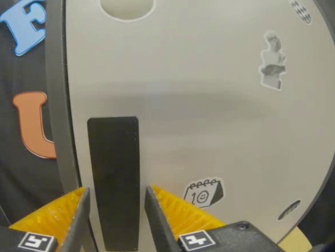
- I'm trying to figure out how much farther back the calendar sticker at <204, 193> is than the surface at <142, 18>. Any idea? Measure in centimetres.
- 4.2 centimetres
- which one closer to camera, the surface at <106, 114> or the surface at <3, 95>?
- the surface at <106, 114>
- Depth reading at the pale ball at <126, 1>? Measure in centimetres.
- 11.4 centimetres
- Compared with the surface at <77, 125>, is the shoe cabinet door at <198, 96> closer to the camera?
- no
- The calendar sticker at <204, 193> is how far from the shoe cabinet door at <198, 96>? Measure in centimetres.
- 10.0 centimetres
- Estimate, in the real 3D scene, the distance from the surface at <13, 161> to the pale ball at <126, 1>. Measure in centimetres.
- 60.1 centimetres
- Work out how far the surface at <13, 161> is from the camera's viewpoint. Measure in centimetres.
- 42.3 centimetres
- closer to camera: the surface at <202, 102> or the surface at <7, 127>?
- the surface at <202, 102>
